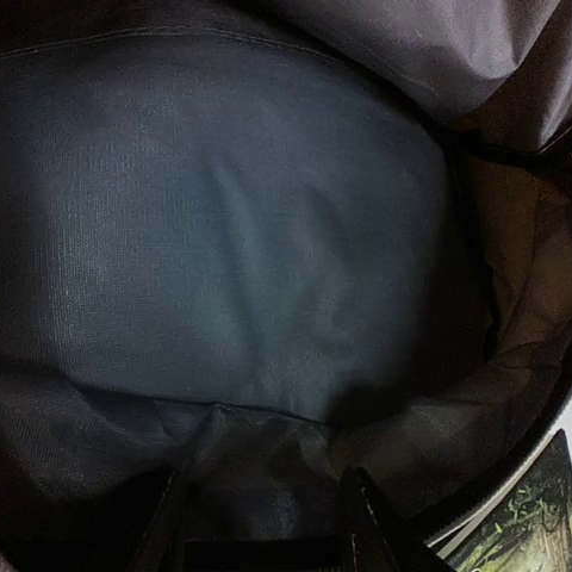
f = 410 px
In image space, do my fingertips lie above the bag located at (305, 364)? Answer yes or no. No.
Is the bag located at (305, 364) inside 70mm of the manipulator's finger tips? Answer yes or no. Yes.
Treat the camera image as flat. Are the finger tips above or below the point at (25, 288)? Below.
